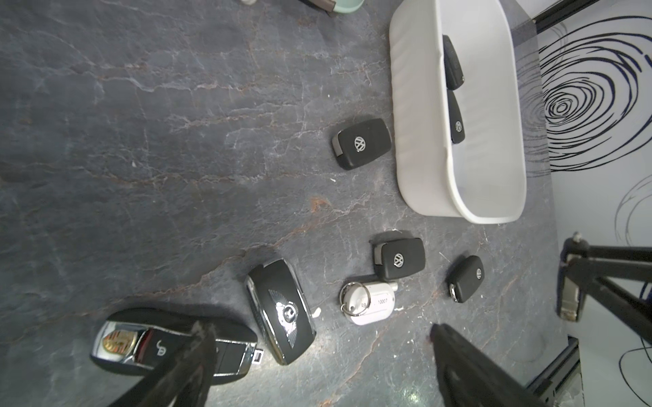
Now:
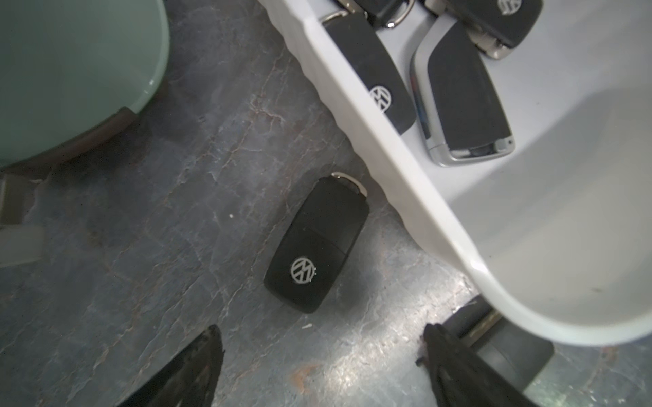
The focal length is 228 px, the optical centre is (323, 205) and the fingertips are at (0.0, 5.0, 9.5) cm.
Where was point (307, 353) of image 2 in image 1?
[325, 193]
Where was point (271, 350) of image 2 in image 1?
[310, 176]
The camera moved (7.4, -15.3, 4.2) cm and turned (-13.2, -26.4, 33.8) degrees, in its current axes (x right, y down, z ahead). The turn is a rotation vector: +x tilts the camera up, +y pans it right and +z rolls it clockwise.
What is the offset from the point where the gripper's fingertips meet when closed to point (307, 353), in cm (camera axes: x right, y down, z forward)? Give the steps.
Same point in image 1: (325, 193)
Lens distortion: small
Without the rotation = (325, 193) rotated by (13.2, 26.4, -33.8) degrees = (409, 104)
Shift in y = 104 - 353 = -249 px
Pixels from centre = 104 - 205 = -101 px
Depth = (focal length * move down - pixels from centre * move ahead) / shift = (228 * (-15.3) - (-101) * 4.2) / (-249) = (-3488.4 - (-424.2)) / (-249) = -3064.2 / (-249) = 12.3 cm
Right of the camera ≈ -0.9 cm
Down from the camera ≈ 7.5 cm
Offset = (right, down, depth) - fingertips = (-0.9, 7.5, 12.3) - (0.0, 5.0, 9.5) = (-0.9, 2.5, 2.8) cm
Between the fingers? no
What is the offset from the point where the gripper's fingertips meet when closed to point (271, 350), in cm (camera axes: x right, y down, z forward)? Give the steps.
Same point in image 1: (310, 176)
Lens distortion: small
Without the rotation = (310, 176) rotated by (13.2, 26.4, -33.8) degrees = (383, 100)
Shift in y = 100 - 350 = -250 px
Pixels from centre = 100 - 205 = -105 px
Depth = (focal length * move down - pixels from centre * move ahead) / shift = (228 * (-15.3) - (-105) * 4.2) / (-250) = (-3488.4 - (-441)) / (-250) = -3047.4 / (-250) = 12.2 cm
Right of the camera ≈ -2.8 cm
Down from the camera ≈ 7.3 cm
Offset = (right, down, depth) - fingertips = (-2.8, 7.3, 12.2) - (0.0, 5.0, 9.5) = (-2.8, 2.3, 2.7) cm
Between the fingers? no
